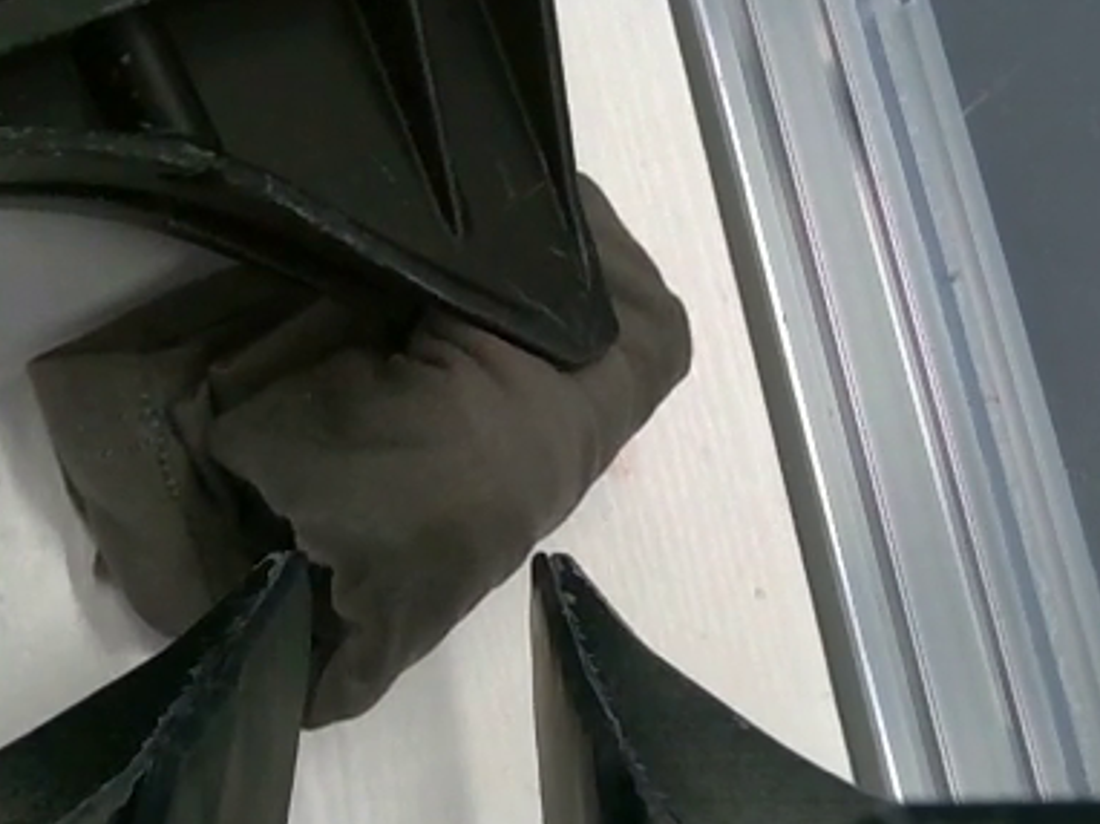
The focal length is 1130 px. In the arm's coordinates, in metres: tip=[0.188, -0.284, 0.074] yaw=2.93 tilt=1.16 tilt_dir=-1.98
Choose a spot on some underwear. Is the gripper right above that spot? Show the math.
Underwear: pixel (387, 439)
Spot straight below the gripper: (377, 589)
Gap right in the picture ≈ 0.002 m
Gap up in the picture ≈ 0.023 m
Picture right, in the arm's axes = (cos(yaw), sin(yaw)) = (cos(2.93), sin(2.93)) = (-0.978, 0.210)
Picture up, in the arm's axes = (-sin(yaw), cos(yaw)) = (-0.210, -0.978)
Move = gap right × picture right + gap up × picture up = 0.002 × (-0.978, 0.210) + 0.023 × (-0.210, -0.978) = (-0.007, -0.022) m
Goal = tip + move = (0.188, -0.284) + (-0.007, -0.022) = (0.181, -0.306) m
Length of the move = √((-0.007)² + (-0.022)²) = 0.023 m
Lined up (within 0.02 m)? 0.023 ≥ 0.02, so no
